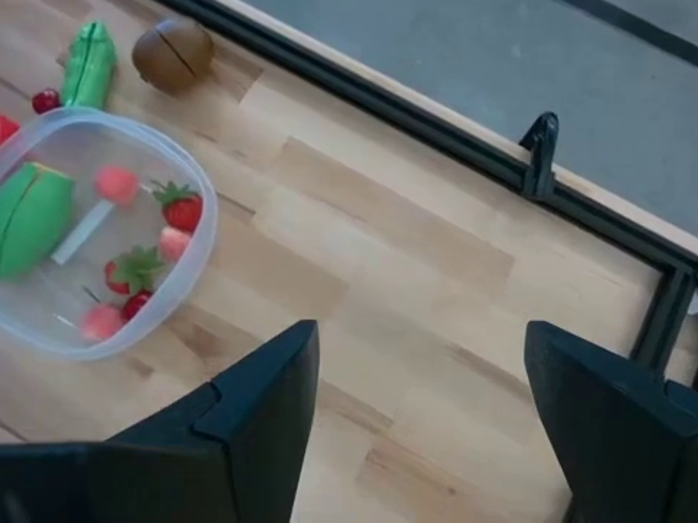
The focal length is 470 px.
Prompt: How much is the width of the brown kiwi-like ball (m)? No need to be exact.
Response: I'd estimate 0.06 m.

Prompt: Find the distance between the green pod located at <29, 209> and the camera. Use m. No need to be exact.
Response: Around 0.33 m.

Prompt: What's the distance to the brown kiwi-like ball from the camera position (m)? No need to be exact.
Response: Estimated at 0.38 m.

